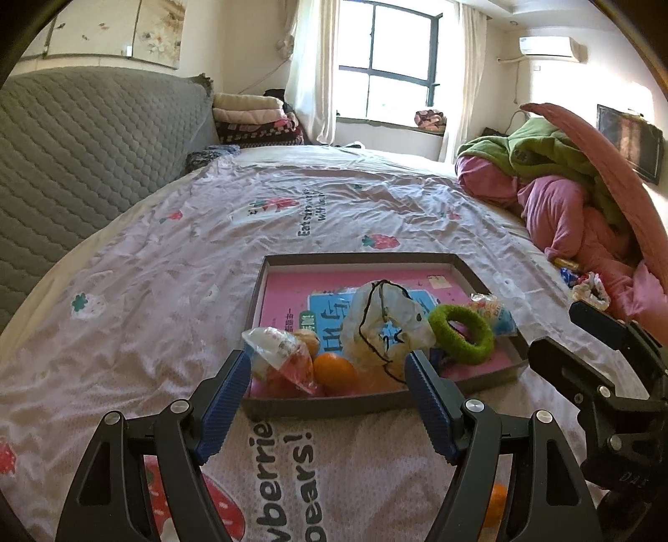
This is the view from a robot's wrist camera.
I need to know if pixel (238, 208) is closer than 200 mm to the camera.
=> nope
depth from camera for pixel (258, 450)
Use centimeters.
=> 17.3 cm
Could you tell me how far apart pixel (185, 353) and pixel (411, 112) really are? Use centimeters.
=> 316.5 cm
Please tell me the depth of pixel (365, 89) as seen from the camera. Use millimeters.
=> 2634 mm
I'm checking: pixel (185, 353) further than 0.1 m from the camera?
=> yep
